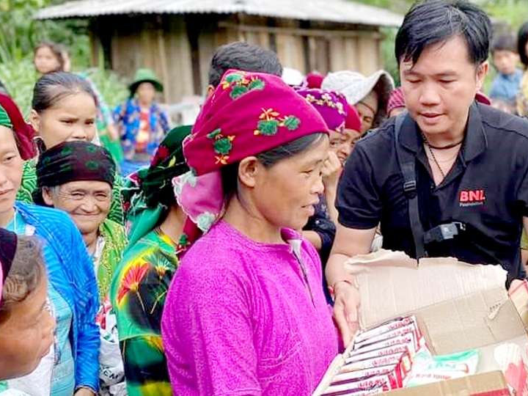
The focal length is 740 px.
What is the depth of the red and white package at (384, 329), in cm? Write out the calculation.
Endpoints: (353, 339), (414, 316)
Actual size ≈ 17.4 cm
Size in pixels = √((414 − 353)² + (339 − 316)²) = 65 px
Depth = focal length × actual size / size in pixels = 740 × 17.4 / 65 = 198.1 cm
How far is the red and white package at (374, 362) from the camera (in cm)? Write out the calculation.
Endpoints: (340, 368), (409, 355)
Actual size ≈ 16.7 cm
Size in pixels = √((409 − 340)² + (368 − 355)²) = 70 px
Depth = focal length × actual size / size in pixels = 740 × 16.7 / 70 = 176.5 cm
